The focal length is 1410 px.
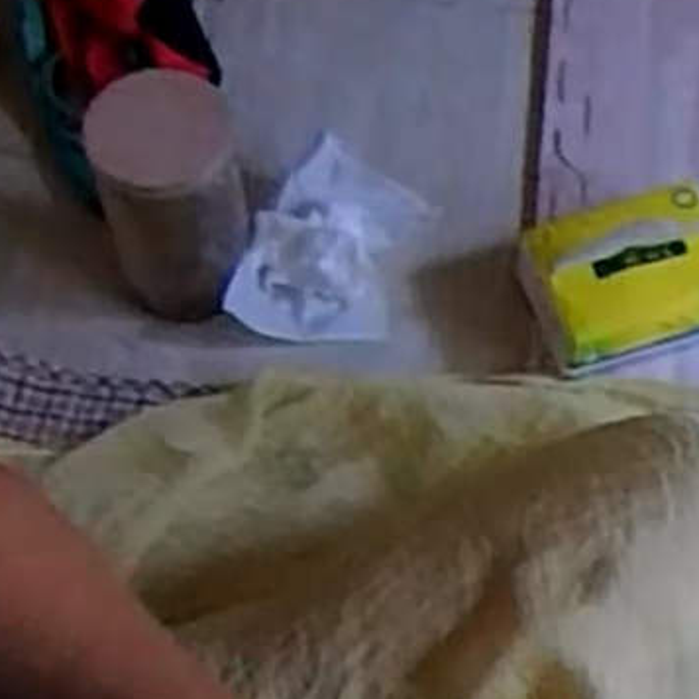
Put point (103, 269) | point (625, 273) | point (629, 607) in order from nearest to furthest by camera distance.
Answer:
point (629, 607)
point (625, 273)
point (103, 269)

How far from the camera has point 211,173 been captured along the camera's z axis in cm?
81.7

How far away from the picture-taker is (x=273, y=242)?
898 millimetres

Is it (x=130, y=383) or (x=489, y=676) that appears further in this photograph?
(x=130, y=383)

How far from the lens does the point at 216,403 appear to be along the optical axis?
0.854m

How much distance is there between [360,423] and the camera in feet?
2.726

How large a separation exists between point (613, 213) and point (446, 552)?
1.092 feet

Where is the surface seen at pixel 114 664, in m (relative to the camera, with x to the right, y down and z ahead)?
(-0.073, 0.098, 0.434)

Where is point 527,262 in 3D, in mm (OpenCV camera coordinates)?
(110, -54, 873)

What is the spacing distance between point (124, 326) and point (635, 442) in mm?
426

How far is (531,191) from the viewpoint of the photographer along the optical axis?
0.977m

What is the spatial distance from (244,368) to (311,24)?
0.300 m

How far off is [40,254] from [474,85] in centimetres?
32.4

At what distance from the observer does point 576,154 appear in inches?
38.33

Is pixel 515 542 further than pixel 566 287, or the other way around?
pixel 566 287

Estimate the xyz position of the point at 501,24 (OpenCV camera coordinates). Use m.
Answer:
(0.111, -0.234, 1.036)

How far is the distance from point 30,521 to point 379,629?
17.7 centimetres

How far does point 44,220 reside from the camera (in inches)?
38.70

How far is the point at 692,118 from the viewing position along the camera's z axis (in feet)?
3.177

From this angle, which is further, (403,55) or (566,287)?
(403,55)

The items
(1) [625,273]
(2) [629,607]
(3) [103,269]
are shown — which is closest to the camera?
(2) [629,607]

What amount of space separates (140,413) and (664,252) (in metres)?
0.329

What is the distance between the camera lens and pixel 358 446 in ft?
2.721
